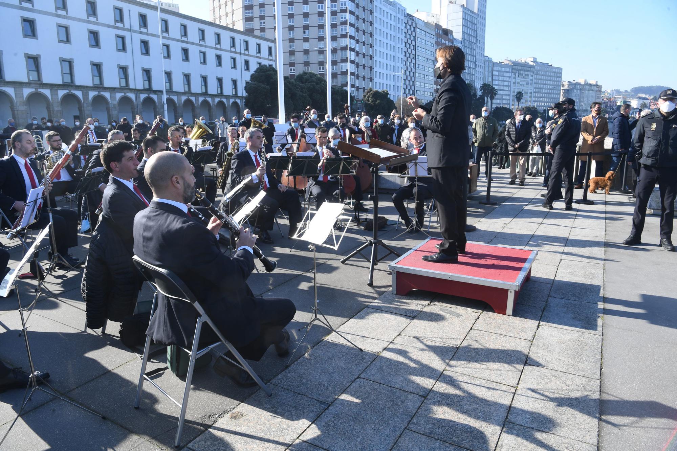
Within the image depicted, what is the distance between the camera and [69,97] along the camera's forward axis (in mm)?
45344

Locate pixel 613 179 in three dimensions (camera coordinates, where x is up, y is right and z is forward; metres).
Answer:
(1.17, 7.03, 11.66)

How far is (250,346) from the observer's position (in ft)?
10.7

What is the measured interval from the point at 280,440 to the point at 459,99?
11.5ft

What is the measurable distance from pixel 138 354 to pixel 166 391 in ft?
2.37

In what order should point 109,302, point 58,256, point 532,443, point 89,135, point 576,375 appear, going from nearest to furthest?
point 532,443, point 576,375, point 109,302, point 58,256, point 89,135

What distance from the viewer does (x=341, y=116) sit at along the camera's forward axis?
13.3 meters

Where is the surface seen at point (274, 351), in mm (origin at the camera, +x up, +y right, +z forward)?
(-1050, -538, 3811)

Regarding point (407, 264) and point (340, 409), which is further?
point (407, 264)

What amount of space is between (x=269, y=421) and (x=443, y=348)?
1614 millimetres

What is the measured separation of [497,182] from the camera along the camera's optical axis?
1396 cm

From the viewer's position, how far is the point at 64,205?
10.5 m

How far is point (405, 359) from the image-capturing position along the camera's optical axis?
3.63 m

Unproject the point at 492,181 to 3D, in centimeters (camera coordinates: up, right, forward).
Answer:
(141, 488, 1450)

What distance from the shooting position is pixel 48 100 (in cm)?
4219

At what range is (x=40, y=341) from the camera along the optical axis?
13.2 ft

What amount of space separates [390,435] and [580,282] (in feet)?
11.9

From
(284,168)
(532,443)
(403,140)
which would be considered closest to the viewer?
(532,443)

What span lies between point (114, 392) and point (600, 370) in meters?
3.56

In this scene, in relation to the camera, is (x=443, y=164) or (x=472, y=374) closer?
(x=472, y=374)

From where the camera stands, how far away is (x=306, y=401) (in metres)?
3.09

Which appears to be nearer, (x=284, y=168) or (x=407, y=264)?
(x=407, y=264)

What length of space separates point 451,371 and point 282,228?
17.3ft
